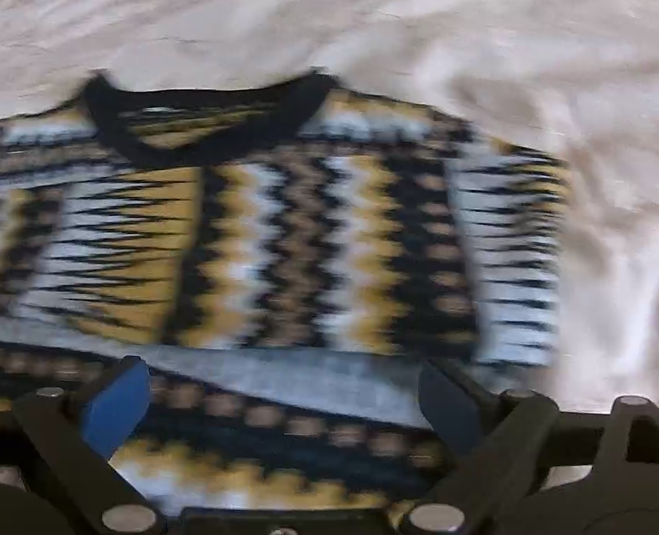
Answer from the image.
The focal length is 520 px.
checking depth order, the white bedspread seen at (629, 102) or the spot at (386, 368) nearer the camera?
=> the spot at (386, 368)
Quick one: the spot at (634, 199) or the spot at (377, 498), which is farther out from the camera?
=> the spot at (634, 199)
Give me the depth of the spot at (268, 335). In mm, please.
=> ~228 millimeters
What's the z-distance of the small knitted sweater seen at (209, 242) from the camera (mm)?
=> ~262 millimeters
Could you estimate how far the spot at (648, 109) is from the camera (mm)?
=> ~289 millimeters
